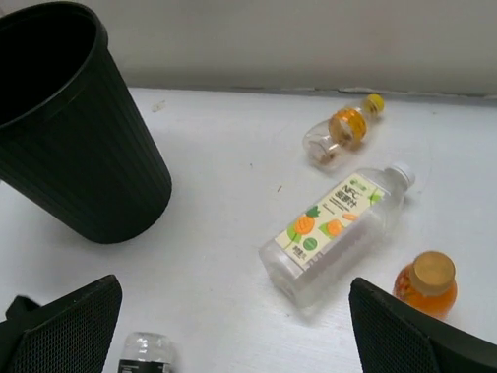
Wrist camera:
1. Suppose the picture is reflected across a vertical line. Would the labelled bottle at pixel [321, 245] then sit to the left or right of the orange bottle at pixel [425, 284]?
right
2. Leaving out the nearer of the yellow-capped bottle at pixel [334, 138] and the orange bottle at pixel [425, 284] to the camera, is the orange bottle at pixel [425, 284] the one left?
no
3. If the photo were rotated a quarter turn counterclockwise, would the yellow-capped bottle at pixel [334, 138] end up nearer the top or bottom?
top
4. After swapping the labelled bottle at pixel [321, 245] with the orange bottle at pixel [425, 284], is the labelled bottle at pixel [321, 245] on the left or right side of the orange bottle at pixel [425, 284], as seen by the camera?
right
